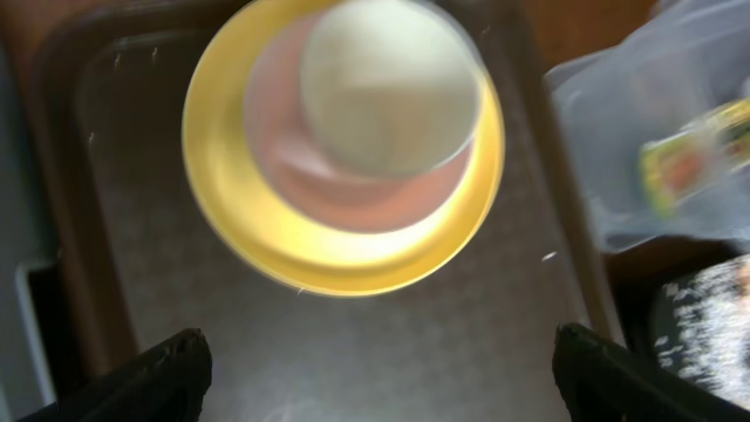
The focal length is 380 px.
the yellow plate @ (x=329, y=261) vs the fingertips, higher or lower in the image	higher
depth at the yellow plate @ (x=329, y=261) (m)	0.226
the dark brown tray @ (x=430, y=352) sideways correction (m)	0.034 to the right
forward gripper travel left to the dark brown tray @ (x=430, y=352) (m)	0.105
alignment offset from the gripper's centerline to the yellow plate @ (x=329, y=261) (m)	0.028 to the left, 0.054 down
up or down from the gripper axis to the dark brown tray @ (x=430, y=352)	down
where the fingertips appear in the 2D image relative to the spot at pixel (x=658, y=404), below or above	above
